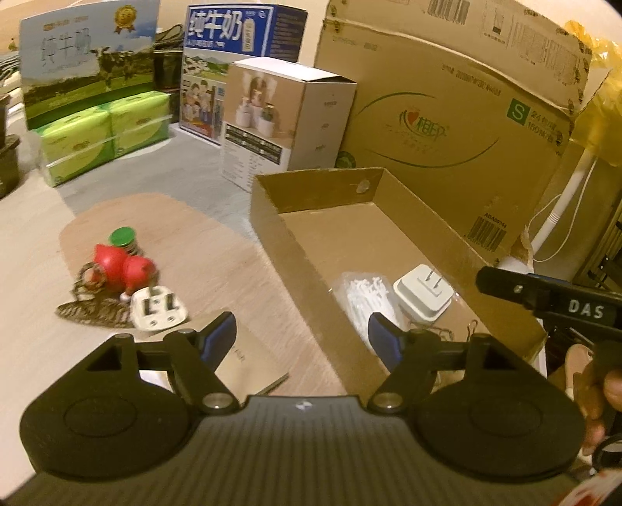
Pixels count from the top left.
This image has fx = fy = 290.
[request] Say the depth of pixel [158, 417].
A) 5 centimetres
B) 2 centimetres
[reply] A)
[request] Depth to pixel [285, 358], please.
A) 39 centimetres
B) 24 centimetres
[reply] B)
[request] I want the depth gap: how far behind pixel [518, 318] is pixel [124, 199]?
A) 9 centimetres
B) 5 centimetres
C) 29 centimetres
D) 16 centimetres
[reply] A)
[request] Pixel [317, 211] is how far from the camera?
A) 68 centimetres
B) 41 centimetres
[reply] B)
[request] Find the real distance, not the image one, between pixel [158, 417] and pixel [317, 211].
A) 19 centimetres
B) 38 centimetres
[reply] B)
